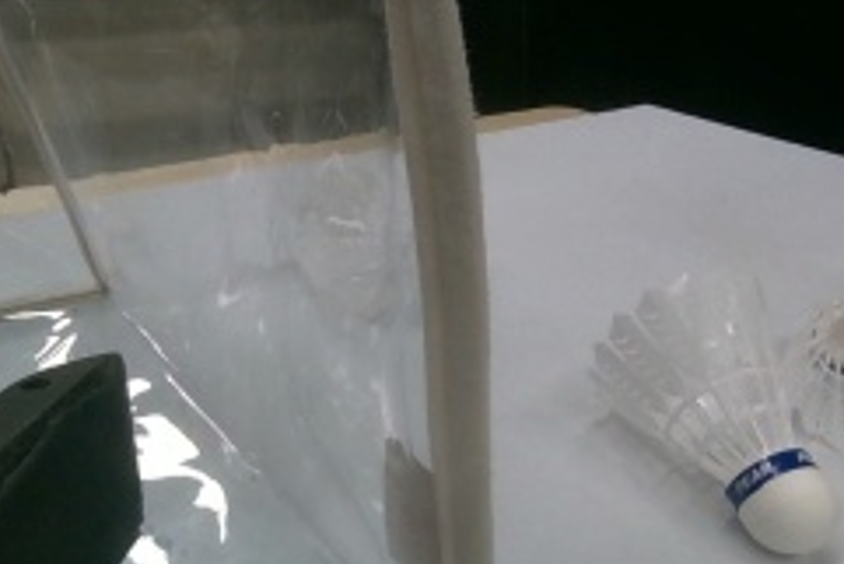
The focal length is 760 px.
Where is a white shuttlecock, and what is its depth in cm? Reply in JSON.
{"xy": [688, 366], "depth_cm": 22.6}
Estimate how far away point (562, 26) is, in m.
1.209
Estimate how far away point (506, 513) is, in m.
0.224
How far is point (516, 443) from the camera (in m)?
0.254
